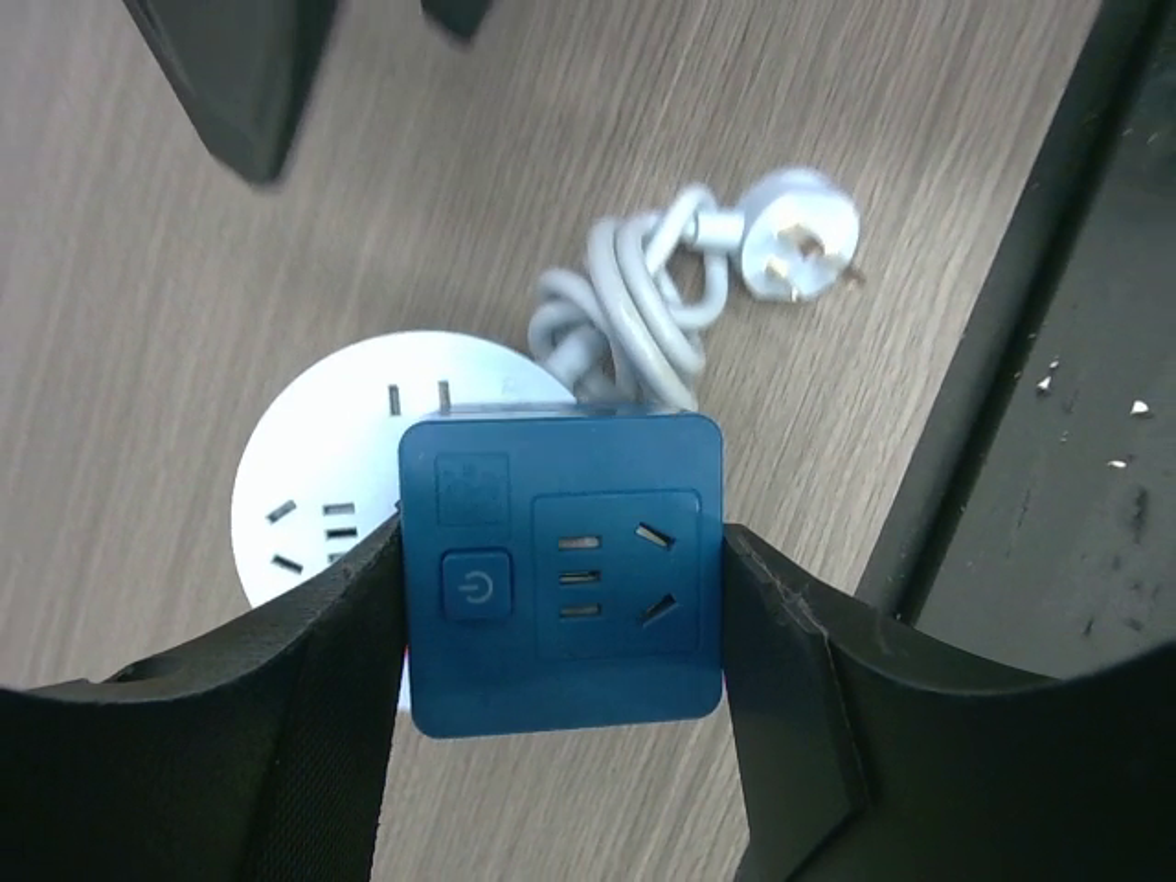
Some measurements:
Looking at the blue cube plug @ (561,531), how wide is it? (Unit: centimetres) roughly 5.6 cm
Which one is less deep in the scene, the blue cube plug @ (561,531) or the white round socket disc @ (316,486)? the blue cube plug
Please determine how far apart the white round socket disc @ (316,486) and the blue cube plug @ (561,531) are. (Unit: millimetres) roughly 85 mm
